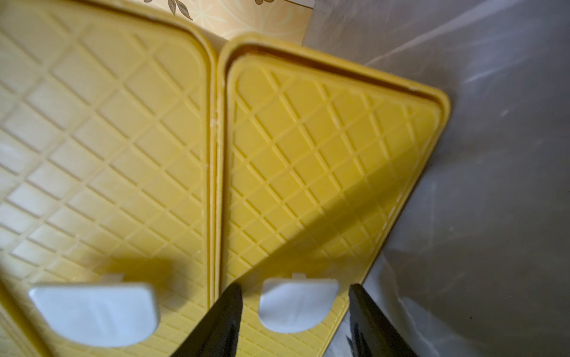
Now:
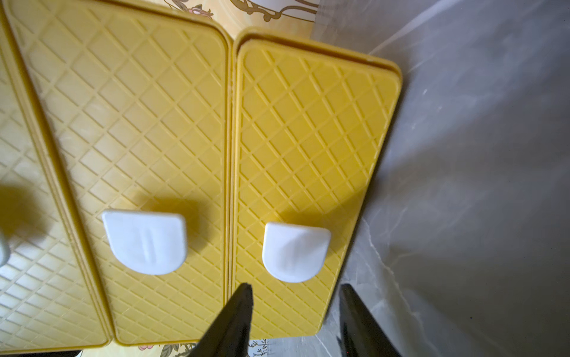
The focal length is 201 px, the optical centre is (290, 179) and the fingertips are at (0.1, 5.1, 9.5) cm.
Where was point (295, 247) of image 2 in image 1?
[298, 301]
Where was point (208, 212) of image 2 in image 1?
[186, 269]
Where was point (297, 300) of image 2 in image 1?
[302, 344]
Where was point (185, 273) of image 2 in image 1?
[160, 332]
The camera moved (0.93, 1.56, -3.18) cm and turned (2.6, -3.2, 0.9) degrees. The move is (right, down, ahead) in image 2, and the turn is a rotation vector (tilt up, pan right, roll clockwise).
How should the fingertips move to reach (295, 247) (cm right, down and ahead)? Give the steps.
Same point in image 1: (298, 301)
Lens distortion: small
With the camera's turn undone = (298, 301) rotated by (-2.6, 3.2, -0.9) degrees = (312, 314)
Disparity in y = 314 - 247 = 67 px
Pixels from centre = 314 - 179 = 135 px
Depth = (focal length * move down - pixels from centre * move ahead) / disparity = (201 * 1.56 - 135 * (-3.18)) / 67 = (313.56 - (-429.3)) / 67 = 742.86 / 67 = 11.1 cm
Right of the camera: about 0.3 cm
Down from the camera: about 3.5 cm
From the fingertips = (right, down, depth) - fingertips = (0.3, 3.5, 11.1) - (0.1, 5.1, 9.5) = (0.2, -1.6, 1.6) cm
Between the fingers? no
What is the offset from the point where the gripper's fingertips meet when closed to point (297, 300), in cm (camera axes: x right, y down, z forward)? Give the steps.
Same point in image 1: (302, 344)
Lens distortion: small
With the camera's turn undone = (302, 344) rotated by (-2.6, 3.2, -0.9) degrees = (317, 361)
Disparity in y = 361 - 300 = 61 px
Pixels from centre = 361 - 179 = 182 px
Depth = (focal length * move down - pixels from centre * move ahead) / disparity = (201 * 1.56 - 182 * (-3.18)) / 61 = (313.56 - (-578.76)) / 61 = 892.32 / 61 = 14.6 cm
Right of the camera: about 0.5 cm
Down from the camera: about 8.2 cm
From the fingertips = (right, down, depth) - fingertips = (0.5, 8.2, 14.6) - (0.1, 5.1, 9.5) = (0.4, 3.1, 5.1) cm
Between the fingers? no
